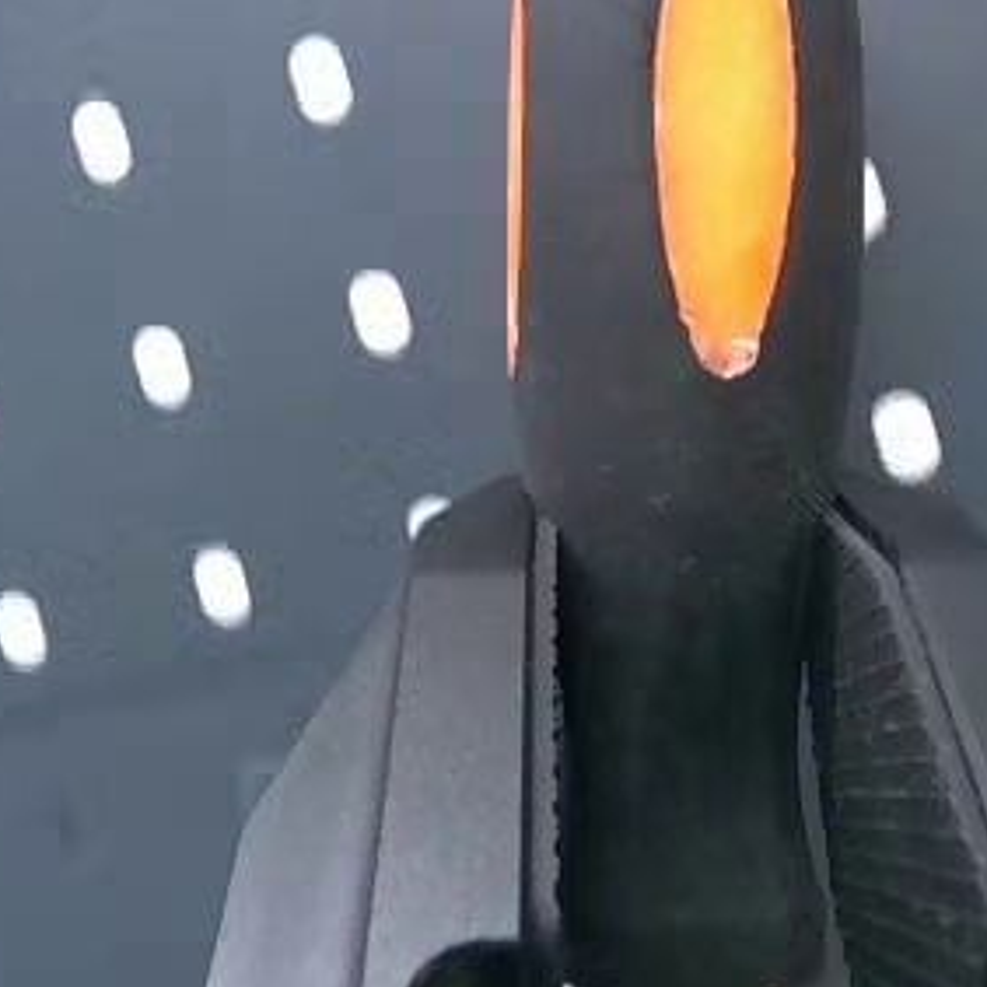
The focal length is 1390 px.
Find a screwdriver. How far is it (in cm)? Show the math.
Position in the image: (684, 15)
Edge pixels: (523, 463), (831, 463)
Span in pixels = 831 − 523 = 308 px
Real span ≈ 1.9 cm
Depth = focal length × real span ÷ span in pixels = 1390 × 1.9 ÷ 308 = 8.6 cm
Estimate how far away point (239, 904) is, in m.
0.06
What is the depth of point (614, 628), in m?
0.08
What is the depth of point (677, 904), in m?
0.08
